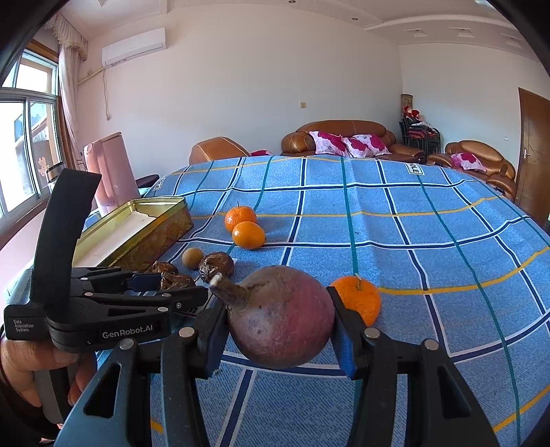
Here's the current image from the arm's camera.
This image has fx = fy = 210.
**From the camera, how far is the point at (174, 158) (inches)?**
86.6 in

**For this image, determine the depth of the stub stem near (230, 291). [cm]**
7.7 cm

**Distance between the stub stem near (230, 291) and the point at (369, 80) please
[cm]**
409.0 cm

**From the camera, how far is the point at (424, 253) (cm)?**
21.4 cm

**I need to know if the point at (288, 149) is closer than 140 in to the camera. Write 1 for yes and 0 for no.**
1

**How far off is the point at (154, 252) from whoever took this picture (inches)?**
10.5 in

